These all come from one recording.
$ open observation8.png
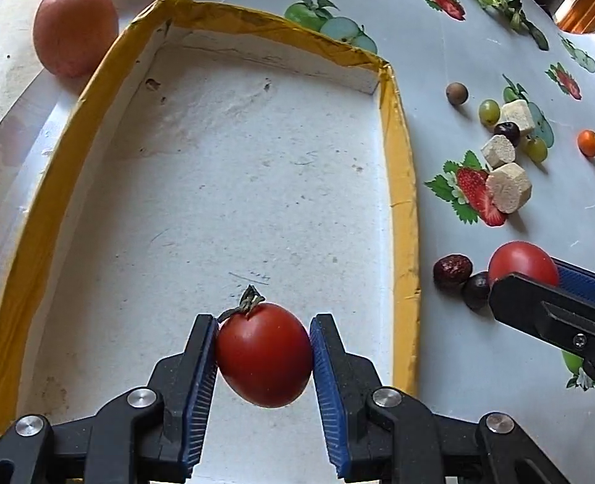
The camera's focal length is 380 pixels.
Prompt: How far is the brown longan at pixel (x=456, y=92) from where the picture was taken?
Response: 0.317 m

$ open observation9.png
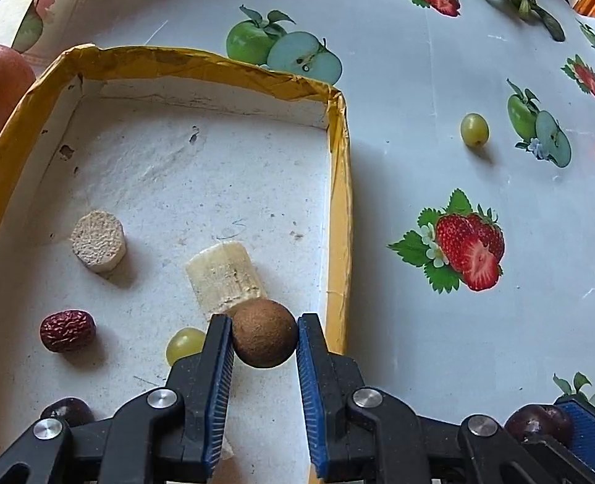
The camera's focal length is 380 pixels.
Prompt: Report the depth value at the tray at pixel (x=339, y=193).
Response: 0.200 m

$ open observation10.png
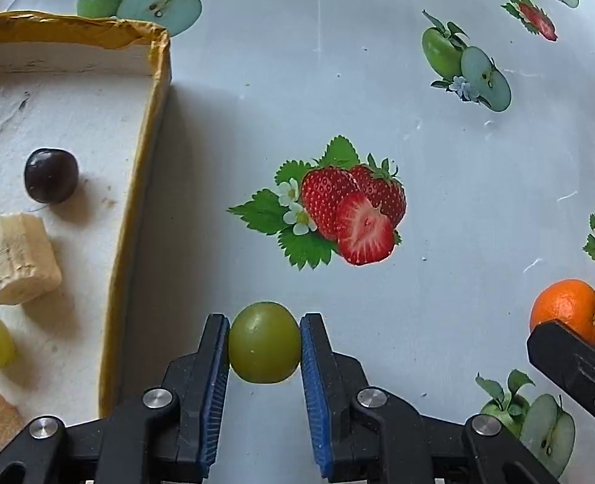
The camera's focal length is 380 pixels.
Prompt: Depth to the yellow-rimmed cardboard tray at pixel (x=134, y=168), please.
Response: 0.130 m

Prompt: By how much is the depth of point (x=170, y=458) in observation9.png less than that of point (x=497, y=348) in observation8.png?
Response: 0.165 m

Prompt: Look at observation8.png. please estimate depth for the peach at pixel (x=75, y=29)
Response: 0.194 m

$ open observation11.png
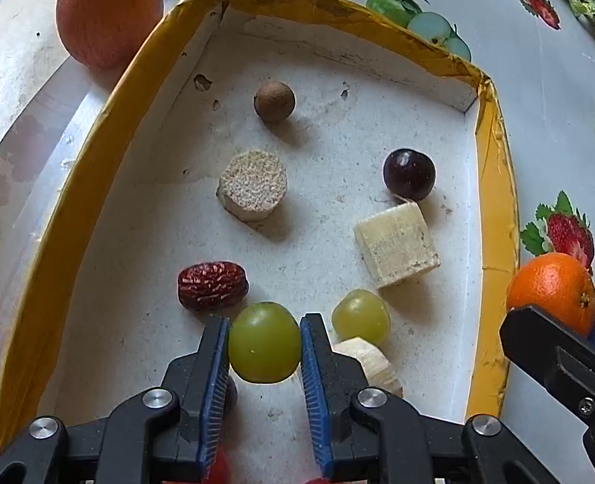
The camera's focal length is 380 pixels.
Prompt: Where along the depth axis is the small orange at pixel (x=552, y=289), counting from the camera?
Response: 0.098 m

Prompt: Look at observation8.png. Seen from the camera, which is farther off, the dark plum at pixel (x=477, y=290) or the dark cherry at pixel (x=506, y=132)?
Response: the dark cherry

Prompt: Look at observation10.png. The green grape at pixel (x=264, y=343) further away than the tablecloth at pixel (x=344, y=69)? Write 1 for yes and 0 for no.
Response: 0

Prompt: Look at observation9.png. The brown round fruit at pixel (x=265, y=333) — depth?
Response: 0.111 m

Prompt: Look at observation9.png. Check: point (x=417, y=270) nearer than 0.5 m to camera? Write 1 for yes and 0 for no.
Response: 1

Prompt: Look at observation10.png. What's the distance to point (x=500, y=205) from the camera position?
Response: 0.223 m

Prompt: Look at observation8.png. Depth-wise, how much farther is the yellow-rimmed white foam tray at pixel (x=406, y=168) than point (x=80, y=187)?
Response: 0.041 m

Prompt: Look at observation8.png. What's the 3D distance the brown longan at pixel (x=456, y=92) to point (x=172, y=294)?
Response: 0.301 m

